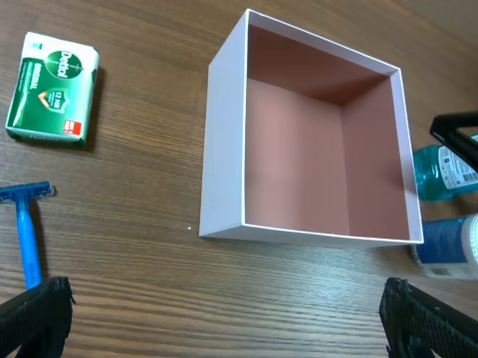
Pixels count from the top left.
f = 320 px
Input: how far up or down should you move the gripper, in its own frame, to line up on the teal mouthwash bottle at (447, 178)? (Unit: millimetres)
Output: It's 110 mm down in the gripper's frame.
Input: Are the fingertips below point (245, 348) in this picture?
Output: No.
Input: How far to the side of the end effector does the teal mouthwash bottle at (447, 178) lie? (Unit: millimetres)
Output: Around 287 mm to the right.
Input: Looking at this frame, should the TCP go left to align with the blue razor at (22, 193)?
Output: Yes
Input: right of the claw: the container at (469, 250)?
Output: Yes
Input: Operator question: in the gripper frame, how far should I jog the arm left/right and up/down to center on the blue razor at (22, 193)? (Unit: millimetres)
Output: Go 155 mm to the left and 44 mm down.
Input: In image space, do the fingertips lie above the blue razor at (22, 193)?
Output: No.
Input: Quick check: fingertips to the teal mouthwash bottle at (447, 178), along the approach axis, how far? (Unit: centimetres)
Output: Around 30.6 cm forward.
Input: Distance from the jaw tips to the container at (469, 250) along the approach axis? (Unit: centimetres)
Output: Approximately 21.2 cm.
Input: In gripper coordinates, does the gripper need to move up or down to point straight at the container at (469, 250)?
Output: In the gripper frame, pointing straight at the container at (469, 250) requires the gripper to move down.
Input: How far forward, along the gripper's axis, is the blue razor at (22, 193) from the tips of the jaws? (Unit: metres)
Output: I'd say 0.143 m.
